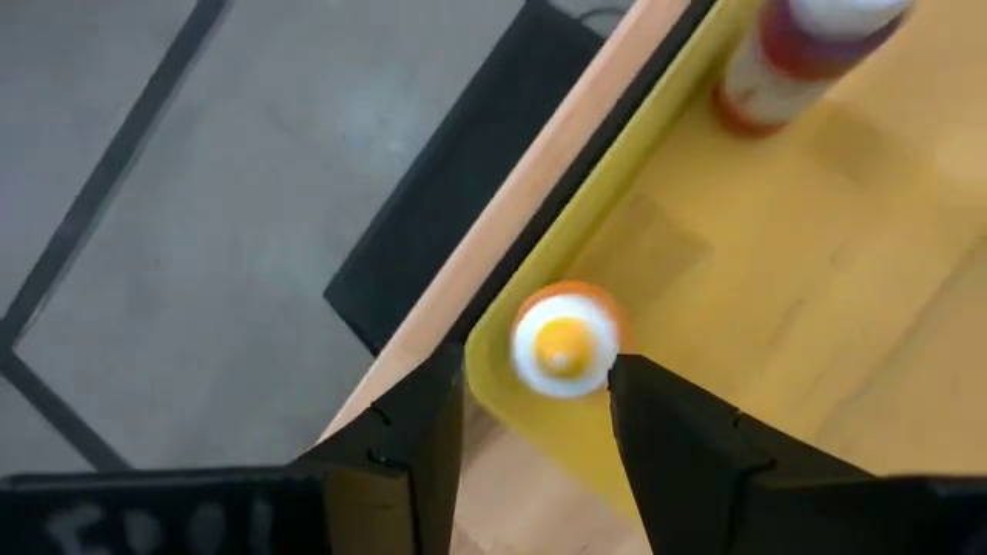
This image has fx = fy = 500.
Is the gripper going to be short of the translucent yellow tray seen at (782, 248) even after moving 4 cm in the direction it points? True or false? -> True
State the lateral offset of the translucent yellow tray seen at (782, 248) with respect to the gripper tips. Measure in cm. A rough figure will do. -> 11 right
